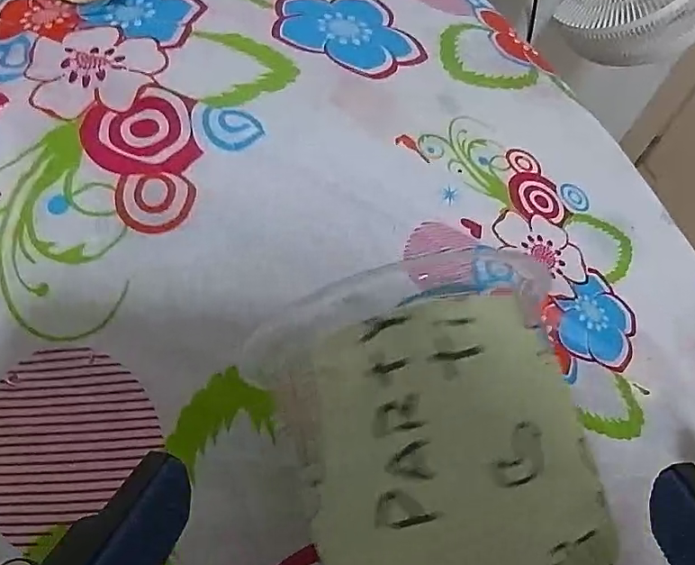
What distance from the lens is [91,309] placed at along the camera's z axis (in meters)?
0.157

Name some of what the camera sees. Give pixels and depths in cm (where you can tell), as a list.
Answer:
- flowered cloth (250,177): 19.8 cm
- clear plastic cup (453,465)

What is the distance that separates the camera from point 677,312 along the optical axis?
0.688 ft

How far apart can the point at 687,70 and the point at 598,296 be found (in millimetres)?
1116

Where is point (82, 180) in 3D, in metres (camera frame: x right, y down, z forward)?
(-0.097, -0.037, 0.182)

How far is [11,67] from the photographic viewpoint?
0.683ft

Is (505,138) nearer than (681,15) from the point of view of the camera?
Yes

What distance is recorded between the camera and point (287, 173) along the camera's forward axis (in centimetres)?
20.3

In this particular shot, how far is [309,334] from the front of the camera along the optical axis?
0.168m

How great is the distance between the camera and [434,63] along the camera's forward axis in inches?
10.60

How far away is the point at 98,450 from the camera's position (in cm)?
13.5

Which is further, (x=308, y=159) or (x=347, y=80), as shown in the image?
(x=347, y=80)

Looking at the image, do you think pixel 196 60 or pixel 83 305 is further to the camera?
pixel 196 60

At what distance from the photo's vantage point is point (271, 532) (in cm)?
13.3

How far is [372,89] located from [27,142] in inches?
5.98

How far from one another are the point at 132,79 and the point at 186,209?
7.9 cm

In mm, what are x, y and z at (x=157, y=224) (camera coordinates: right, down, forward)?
(-64, -19, 179)

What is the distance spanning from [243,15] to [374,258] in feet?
0.527
